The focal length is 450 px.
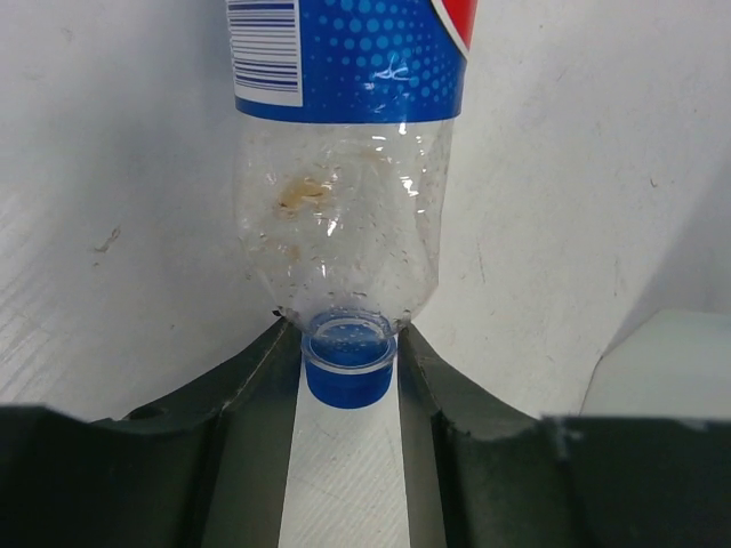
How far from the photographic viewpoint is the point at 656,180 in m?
0.247

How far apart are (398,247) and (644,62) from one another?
19.2 centimetres

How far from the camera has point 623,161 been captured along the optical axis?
23.0cm

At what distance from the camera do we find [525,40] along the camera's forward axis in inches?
7.35

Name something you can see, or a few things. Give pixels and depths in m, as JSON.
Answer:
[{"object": "blue label", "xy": [345, 78], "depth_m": 0.097}]

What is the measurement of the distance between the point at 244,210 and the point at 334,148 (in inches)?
1.40

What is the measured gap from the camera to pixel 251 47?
0.099 meters

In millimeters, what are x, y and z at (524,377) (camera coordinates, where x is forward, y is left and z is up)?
(220, -79, -48)

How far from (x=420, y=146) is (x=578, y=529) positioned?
0.339ft

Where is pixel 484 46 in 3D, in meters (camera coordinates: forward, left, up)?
(0.177, -0.048, 0.093)

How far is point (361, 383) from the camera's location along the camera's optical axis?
0.440ft

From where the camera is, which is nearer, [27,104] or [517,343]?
[27,104]

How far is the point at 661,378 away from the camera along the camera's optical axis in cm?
22.2

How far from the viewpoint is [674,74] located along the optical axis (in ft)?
0.785

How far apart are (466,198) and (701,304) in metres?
0.215

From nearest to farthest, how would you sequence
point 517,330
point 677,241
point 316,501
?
point 316,501 → point 517,330 → point 677,241

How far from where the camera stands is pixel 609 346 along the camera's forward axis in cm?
25.0

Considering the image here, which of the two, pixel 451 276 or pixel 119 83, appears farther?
pixel 451 276
